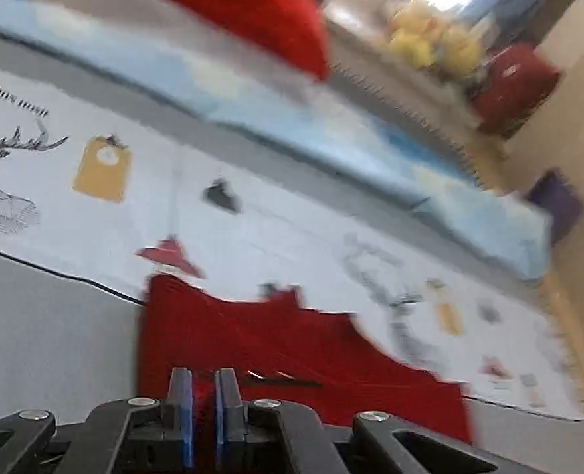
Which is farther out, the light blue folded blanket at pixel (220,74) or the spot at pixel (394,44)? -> spot at pixel (394,44)
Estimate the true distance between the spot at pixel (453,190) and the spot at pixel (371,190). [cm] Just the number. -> 33.7
